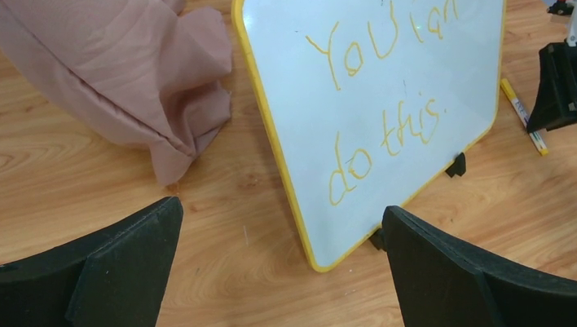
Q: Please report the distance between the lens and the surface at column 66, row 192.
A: 15.0 inches
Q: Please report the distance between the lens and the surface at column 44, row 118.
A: 16.4 inches
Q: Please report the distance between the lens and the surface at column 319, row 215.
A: 12.8 inches
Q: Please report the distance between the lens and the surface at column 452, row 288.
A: 3.5 inches
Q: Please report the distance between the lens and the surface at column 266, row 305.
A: 14.2 inches
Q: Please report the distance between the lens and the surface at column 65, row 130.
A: 16.3 inches
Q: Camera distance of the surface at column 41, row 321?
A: 2.5 inches
